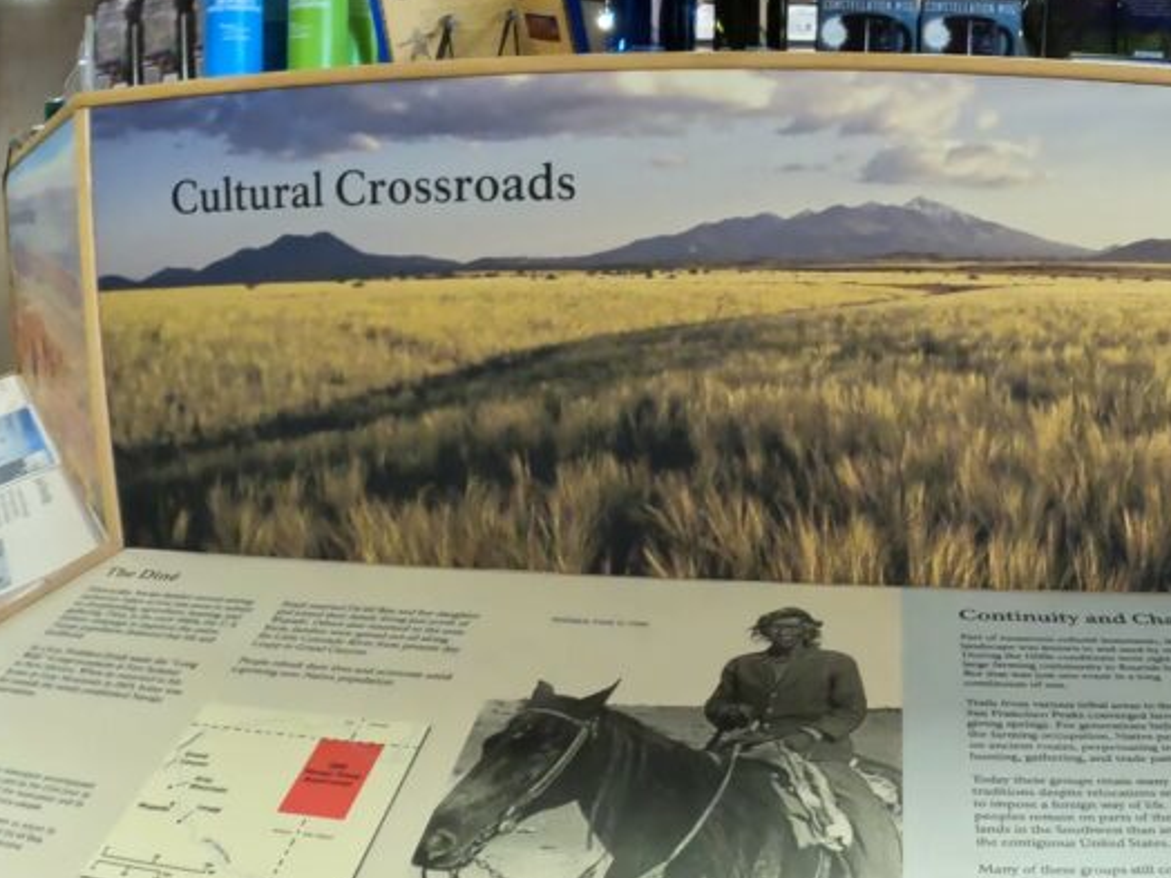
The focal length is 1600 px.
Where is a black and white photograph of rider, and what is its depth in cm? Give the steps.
Position in the image: (687, 832)
Opposite edges: (416, 854), (897, 814)
Size in the image = sqrt((897 - 416)**2 + (854 - 814)**2) = 483 px
Physical size ~ 46.8 cm
Distance from the camera = focal length * physical size / size in the image = 1600 * 46.8 / 483 = 155.0 cm
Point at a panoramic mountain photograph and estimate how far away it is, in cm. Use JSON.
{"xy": [903, 331], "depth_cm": 185.9}
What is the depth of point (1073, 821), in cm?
156.2
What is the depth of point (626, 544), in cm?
192.3
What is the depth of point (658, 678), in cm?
173.5
